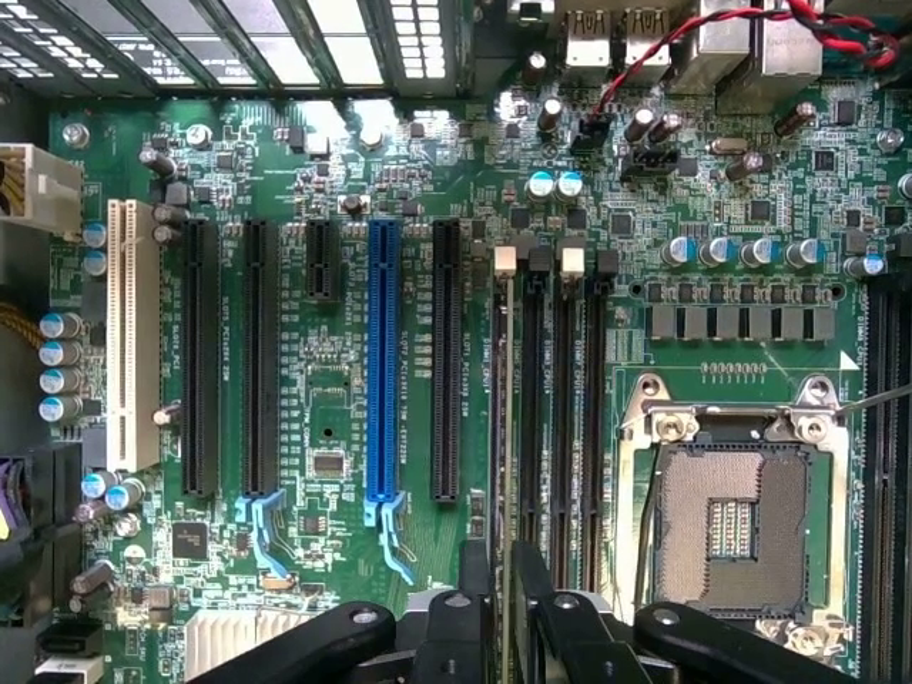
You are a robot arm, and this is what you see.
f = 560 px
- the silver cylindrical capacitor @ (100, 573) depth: 0.185 m
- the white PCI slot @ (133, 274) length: 0.085 m
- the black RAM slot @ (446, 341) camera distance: 0.184 m
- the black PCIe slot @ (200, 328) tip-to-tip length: 0.089 m
